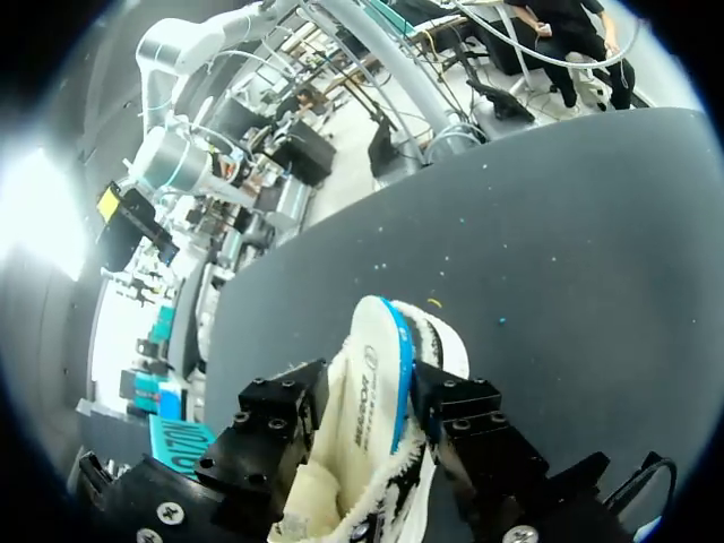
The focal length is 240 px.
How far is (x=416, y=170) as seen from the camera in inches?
35.41

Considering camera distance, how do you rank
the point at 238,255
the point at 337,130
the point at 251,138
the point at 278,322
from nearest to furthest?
the point at 278,322, the point at 251,138, the point at 337,130, the point at 238,255

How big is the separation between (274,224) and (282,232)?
0.130 meters

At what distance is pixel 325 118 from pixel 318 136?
4.533 ft

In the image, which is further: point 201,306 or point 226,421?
point 201,306

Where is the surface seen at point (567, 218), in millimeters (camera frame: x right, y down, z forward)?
(148, -44, 127)

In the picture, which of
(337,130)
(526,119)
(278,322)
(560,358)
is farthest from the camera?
(337,130)

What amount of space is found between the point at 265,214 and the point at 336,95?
2.868m

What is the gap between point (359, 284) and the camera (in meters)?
0.241

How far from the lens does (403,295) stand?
20.2 cm

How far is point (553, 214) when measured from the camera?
0.136 m

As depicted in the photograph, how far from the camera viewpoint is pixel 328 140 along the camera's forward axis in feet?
8.097

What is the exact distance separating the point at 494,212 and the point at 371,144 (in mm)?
829

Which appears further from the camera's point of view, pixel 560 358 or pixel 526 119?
pixel 526 119

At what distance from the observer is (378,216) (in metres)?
0.260

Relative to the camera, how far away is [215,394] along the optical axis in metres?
0.407

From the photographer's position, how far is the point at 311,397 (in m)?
0.082

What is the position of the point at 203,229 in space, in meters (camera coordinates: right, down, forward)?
(-2.592, -0.765, 3.068)

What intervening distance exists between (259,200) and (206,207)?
1.830 meters

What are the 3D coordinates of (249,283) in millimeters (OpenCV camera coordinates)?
(-240, 12, 445)

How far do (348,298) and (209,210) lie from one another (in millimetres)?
3633

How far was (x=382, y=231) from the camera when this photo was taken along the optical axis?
0.246 metres

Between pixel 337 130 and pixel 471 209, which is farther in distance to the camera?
pixel 337 130
